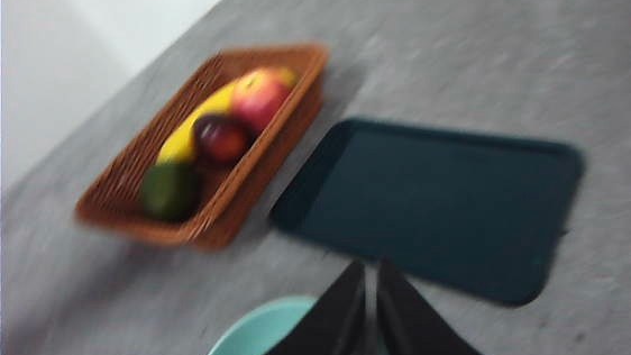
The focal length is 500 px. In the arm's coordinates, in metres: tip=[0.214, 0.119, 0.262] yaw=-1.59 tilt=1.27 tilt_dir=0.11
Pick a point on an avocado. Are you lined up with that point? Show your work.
Avocado: pixel (170, 188)
Spot straight below the gripper: below the picture
Offset right in the picture ≈ -0.279 m
Offset up in the picture ≈ 0.293 m
Picture right, in the arm's axes = (cos(yaw), sin(yaw)) = (cos(-1.59), sin(-1.59)) = (-0.019, -1.000)
Picture up, in the arm's axes = (-sin(yaw), cos(yaw)) = (1.000, -0.019)
Move = offset right * picture right + offset up * picture up = -0.279 * (-0.019, -1.000) + 0.293 * (1.000, -0.019) = (0.298, 0.273) m
Target = tip + move = (0.214, 0.119) + (0.298, 0.273) = (0.512, 0.392) m
Length of the move = sqrt(0.298^2 + 0.273^2) = 0.404 m
Lined up (within 0.02 m)? 0.404 >= 0.02, so no
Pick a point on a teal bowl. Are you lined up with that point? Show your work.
Teal bowl: pixel (235, 351)
Spot straight below the gripper: below the picture
Offset right in the picture ≈ -0.173 m
Offset up in the picture ≈ 0.109 m
Picture right, in the arm's axes = (cos(yaw), sin(yaw)) = (cos(-1.59), sin(-1.59)) = (-0.019, -1.000)
Picture up, in the arm's axes = (-sin(yaw), cos(yaw)) = (1.000, -0.019)
Move = offset right * picture right + offset up * picture up = -0.173 * (-0.019, -1.000) + 0.109 * (1.000, -0.019) = (0.112, 0.171) m
Target = tip + move = (0.214, 0.119) + (0.112, 0.171) = (0.326, 0.290) m
Length of the move = sqrt(0.112^2 + 0.171^2) = 0.204 m
Lined up (within 0.02 m)? 0.204 >= 0.02, so no
